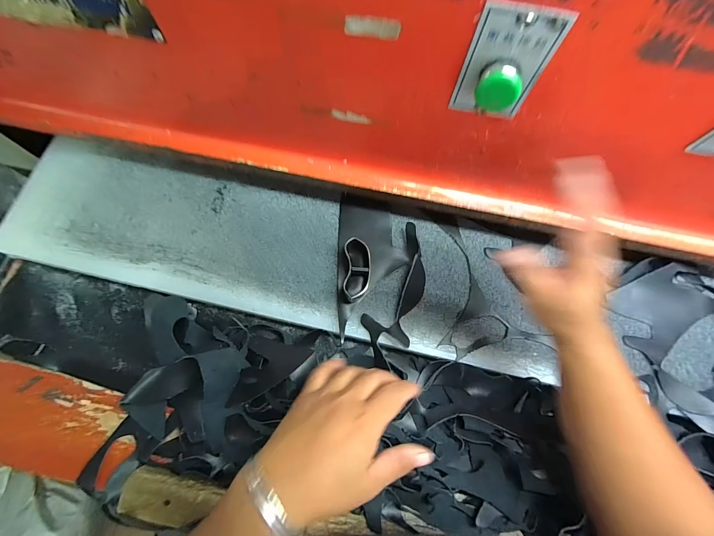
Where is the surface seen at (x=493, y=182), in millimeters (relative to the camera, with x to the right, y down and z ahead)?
(165, -103, 390)

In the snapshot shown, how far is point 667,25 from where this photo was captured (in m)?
0.206

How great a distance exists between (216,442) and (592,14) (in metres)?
0.510

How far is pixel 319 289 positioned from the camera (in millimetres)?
443

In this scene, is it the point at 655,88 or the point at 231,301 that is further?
the point at 231,301

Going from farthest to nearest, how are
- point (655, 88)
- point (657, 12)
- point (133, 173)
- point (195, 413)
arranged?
1. point (133, 173)
2. point (195, 413)
3. point (655, 88)
4. point (657, 12)

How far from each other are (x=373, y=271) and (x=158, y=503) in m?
0.355

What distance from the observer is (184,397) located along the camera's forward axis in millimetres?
396

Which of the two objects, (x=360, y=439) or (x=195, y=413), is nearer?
(x=360, y=439)

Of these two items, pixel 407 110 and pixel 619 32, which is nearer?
pixel 619 32

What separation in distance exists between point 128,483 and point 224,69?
17.53 inches

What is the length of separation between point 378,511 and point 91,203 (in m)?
0.562

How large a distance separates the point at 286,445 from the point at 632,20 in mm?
368

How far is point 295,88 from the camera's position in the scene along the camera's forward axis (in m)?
0.323

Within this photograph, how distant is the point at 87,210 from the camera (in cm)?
46.0

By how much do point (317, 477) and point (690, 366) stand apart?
50.7 centimetres

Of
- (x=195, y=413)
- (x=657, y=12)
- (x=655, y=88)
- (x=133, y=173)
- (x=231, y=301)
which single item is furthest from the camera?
(x=133, y=173)

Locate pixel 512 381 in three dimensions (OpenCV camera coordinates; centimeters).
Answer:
(20.7, 15.1, 42.8)

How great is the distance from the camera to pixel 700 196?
0.342 meters

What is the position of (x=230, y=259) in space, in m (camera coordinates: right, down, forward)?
(-0.177, -0.012, 0.450)

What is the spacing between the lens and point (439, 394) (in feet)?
1.378

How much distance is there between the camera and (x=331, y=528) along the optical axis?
34.6 cm

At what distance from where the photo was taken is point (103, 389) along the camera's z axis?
16.05 inches
